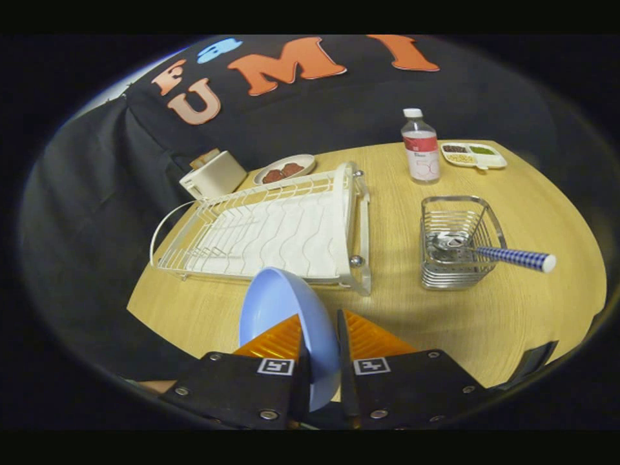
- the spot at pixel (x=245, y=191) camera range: 474 mm
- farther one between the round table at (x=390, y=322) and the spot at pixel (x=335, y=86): the spot at pixel (x=335, y=86)
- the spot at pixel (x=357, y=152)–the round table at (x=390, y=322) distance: 473 mm
